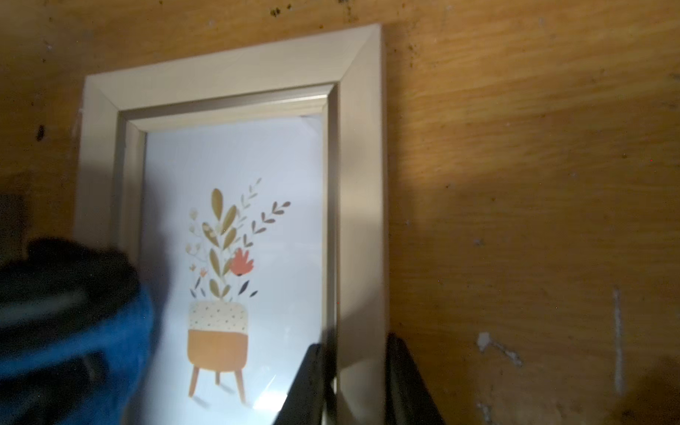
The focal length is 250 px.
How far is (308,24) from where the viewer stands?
11.8cm

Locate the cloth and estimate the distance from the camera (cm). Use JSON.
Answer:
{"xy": [83, 340], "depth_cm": 8.3}

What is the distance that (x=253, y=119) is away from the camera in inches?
4.38

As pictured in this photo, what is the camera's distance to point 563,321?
3.38 inches

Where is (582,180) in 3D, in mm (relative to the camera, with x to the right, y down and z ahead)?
(87, -11, 88)

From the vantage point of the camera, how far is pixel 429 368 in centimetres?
9.4

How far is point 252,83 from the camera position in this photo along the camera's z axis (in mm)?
104

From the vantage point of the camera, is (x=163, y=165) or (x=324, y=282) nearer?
(x=324, y=282)

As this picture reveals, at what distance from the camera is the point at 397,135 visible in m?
0.104

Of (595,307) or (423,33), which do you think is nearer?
(595,307)

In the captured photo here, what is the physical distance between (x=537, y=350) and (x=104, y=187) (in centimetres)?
18.8

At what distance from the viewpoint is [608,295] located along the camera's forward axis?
0.084 m

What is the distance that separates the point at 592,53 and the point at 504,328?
0.100 metres

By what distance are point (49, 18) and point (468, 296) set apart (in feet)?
0.929

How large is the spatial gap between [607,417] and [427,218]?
8.3cm

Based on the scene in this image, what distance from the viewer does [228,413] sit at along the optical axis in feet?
0.338

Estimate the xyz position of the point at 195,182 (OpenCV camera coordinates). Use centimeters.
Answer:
(-6.6, -1.3, 11.5)
